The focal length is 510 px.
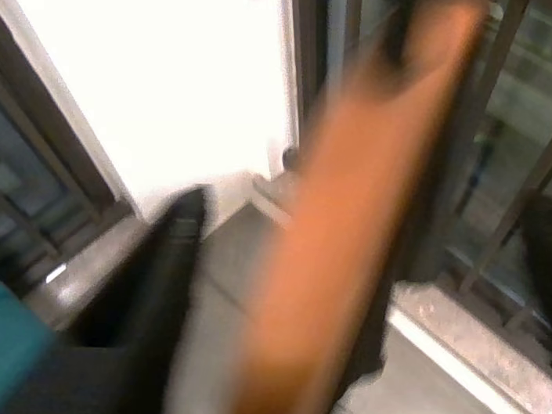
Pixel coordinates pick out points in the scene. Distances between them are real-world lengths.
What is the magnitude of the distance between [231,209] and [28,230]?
0.559 metres

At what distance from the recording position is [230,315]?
1.555 m

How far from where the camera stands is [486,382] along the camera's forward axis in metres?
1.137

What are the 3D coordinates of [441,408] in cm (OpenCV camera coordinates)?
(44.9, 54.8, 134.6)

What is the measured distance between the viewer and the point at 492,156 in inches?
32.92

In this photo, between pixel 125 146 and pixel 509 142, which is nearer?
pixel 509 142

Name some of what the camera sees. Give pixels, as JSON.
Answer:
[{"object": "blurred orange hanger", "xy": [351, 208]}]

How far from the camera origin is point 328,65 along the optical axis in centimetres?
111.5

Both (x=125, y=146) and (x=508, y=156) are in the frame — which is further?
(x=125, y=146)

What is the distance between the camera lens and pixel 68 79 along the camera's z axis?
916 millimetres

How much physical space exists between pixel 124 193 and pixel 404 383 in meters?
0.904

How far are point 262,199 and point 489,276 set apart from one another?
29.40 inches

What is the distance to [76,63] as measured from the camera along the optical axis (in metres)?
0.903

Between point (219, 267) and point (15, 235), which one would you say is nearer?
point (15, 235)

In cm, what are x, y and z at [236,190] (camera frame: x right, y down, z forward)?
(-11.7, -5.0, 154.0)

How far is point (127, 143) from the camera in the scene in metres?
1.121

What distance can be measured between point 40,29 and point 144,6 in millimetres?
168

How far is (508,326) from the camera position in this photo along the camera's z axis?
1117 millimetres
